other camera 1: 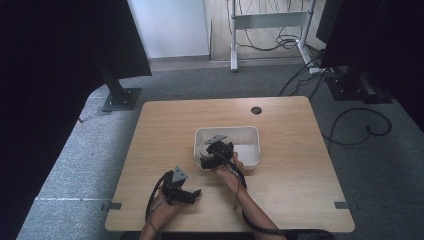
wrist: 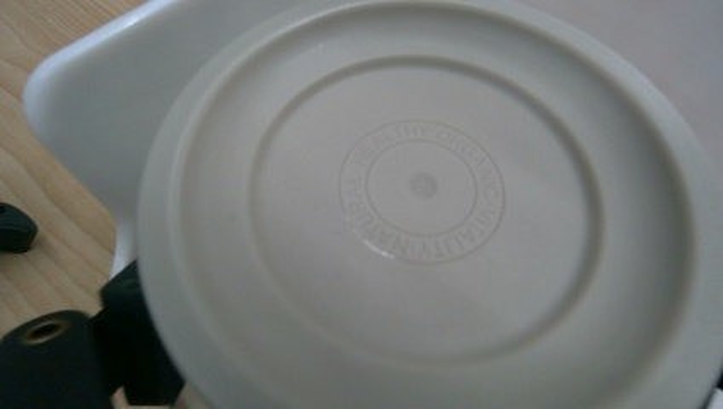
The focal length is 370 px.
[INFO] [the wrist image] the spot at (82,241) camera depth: 0.145 m.
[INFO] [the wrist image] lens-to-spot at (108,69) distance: 0.067 m.
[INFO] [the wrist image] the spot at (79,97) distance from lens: 0.065 m.
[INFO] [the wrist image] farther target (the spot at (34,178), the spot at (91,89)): The spot at (34,178).
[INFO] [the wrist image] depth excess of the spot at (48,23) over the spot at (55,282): 0.070 m.
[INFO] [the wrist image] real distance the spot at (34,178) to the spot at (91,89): 0.132 m.
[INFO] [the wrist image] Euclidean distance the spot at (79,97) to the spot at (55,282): 0.109 m.
